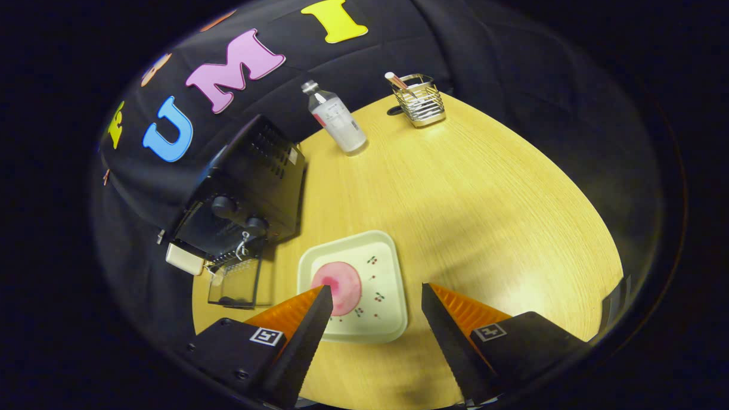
please estimate depth for the wooden table at (475, 197)
Roughly is fine. -> Approximately 211 mm.
What's the range from the camera to the white label at (336, 117)? Roughly is fine. -> Approximately 322 mm.
So how far is the wooden table at (475, 197) from the pale square plate at (383, 268)? Roughly is fine. -> Approximately 149 mm.
How much distance separates the camera from the spot at pixel (481, 278)? Roughly is fine. -> Approximately 158 mm.
Give an estimate of the distance between the spot at pixel (481, 278) and the black toaster oven at (249, 185). Roughly is fine. -> Approximately 323 mm.
Is the spot at pixel (464, 323) nearer to the point the photo was taken from than the black toaster oven at (249, 185)? Write 1 for yes and 0 for no. -> 1
The spot at pixel (285, 139) is how far from the camera? Roughly is fine. -> Approximately 400 mm.
